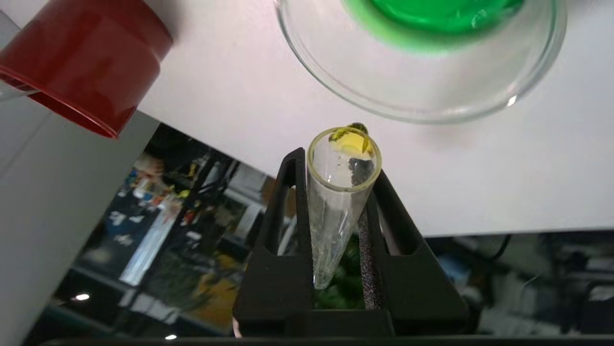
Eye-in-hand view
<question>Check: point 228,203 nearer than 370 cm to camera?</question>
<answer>yes</answer>
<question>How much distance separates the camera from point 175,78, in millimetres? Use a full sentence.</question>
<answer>Point 175,78 is at a depth of 322 mm.</answer>
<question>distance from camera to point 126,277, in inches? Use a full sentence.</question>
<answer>Seen from the camera, point 126,277 lies at a depth of 133.0 in.</answer>
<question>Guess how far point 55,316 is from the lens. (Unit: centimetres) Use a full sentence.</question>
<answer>Seen from the camera, point 55,316 lies at a depth of 324.9 cm.</answer>
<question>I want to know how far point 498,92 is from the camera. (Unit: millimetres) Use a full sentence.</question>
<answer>The camera sees point 498,92 at a depth of 111 mm.</answer>
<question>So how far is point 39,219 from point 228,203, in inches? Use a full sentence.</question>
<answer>From point 39,219 to point 228,203 it is 91.1 in.</answer>
